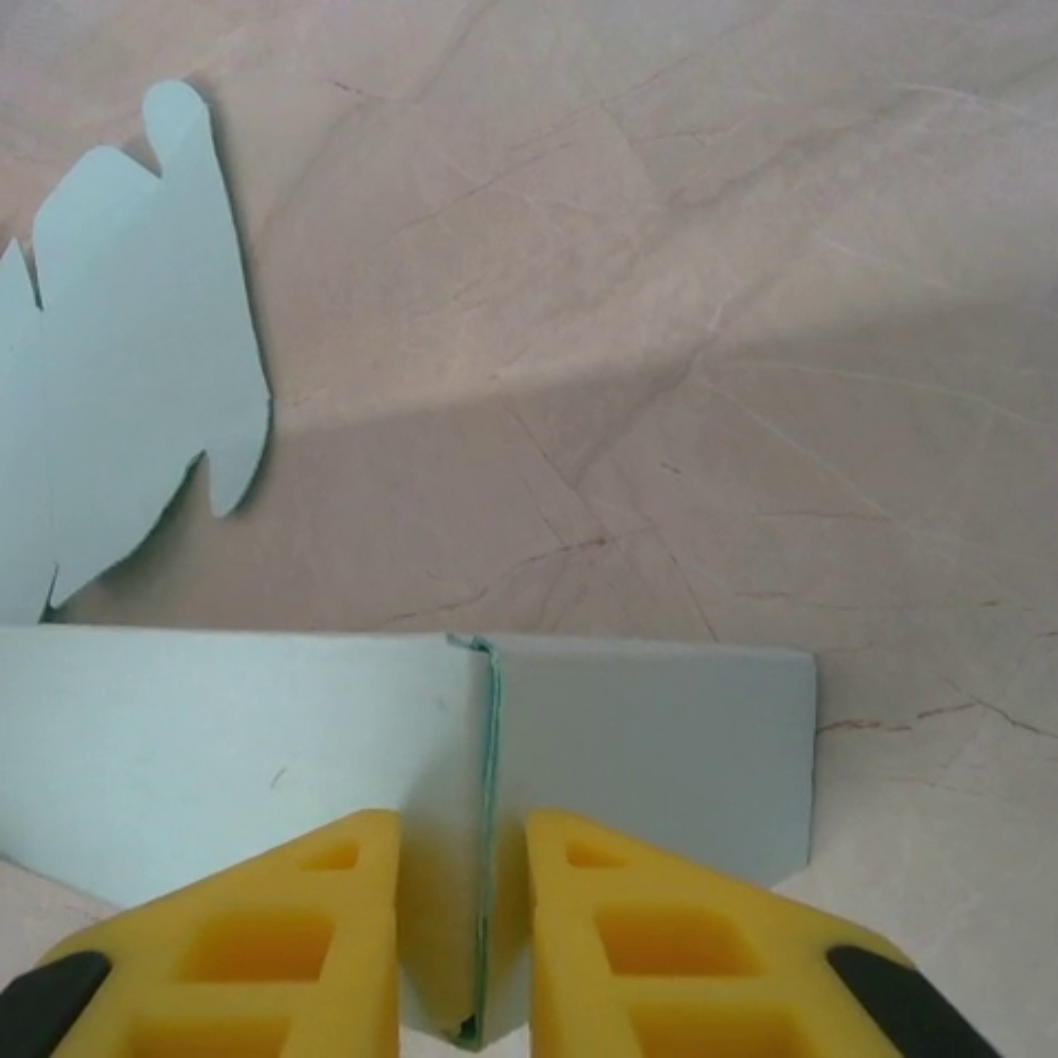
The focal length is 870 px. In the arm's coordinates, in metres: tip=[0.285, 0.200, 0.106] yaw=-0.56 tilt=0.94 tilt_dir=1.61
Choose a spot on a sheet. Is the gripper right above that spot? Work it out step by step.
Sheet: at (87, 419)
Spot straight below the gripper: (464, 858)
Error right in the picture ≈ -0.282 m
Error up in the picture ≈ 0.161 m
Picture right, in the arm's axes = (cos(yaw), sin(yaw)) = (cos(-0.56), sin(-0.56)) = (0.847, -0.531)
Picture up, in the arm's axes = (-sin(yaw), cos(yaw)) = (0.531, 0.847)
Move = error right * picture right + error up * picture up = -0.282 * (0.847, -0.531) + 0.161 * (0.531, 0.847) = (-0.153, 0.286) m
New position = tip + move = (0.285, 0.200) + (-0.153, 0.286) = (0.132, 0.486) m
Distance to move = sqrt((-0.153)^2 + 0.286^2) = 0.324 m
Lined up (within 0.02 m)? 0.324 >= 0.02, so no
